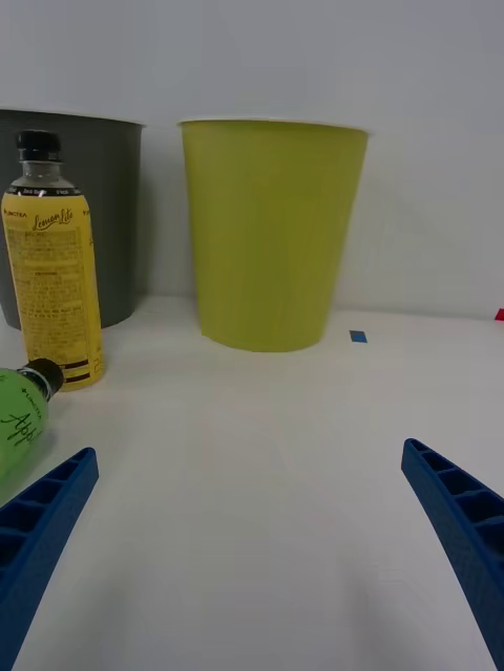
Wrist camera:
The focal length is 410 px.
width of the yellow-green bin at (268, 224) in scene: 16 centimeters
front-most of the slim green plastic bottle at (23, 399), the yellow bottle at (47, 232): the slim green plastic bottle
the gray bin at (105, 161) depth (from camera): 42 centimeters
